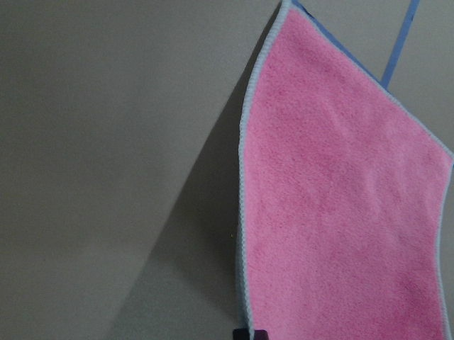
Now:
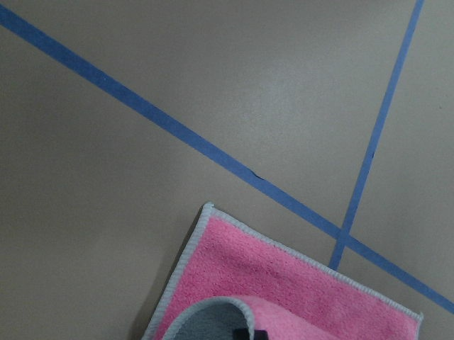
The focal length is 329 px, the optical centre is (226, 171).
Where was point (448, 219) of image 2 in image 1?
out of view
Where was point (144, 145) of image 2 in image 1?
out of view
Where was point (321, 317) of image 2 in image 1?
[375, 129]
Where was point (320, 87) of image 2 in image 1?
out of view
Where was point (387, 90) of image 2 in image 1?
out of view
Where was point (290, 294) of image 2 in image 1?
[351, 101]
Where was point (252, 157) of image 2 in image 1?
out of view
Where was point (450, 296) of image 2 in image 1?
out of view
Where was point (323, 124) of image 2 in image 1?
out of view
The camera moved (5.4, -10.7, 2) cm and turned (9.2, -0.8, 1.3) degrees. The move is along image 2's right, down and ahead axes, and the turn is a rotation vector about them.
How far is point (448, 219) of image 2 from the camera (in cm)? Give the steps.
In image 1: out of view, so can't triangulate
Estimated depth ≈ 34.4 cm
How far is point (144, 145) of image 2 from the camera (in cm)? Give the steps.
In image 1: out of view, so can't triangulate
Estimated depth ≈ 21.3 cm
